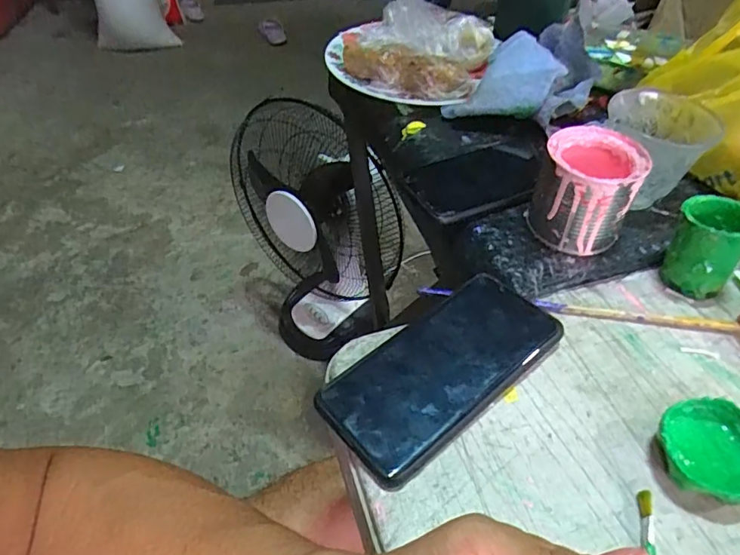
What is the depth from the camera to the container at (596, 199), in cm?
40.3
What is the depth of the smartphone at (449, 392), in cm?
33.3
